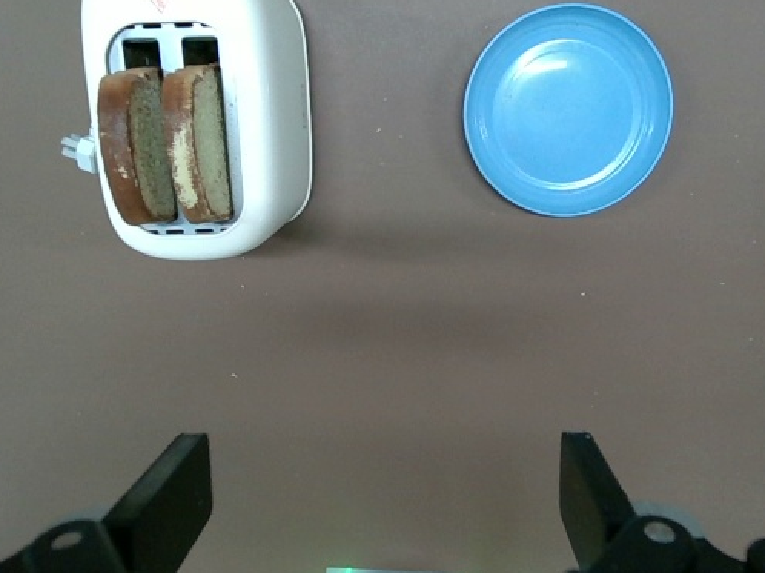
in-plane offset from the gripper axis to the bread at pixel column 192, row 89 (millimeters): left by 135, then up by 125
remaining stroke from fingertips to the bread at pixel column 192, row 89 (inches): 8.6
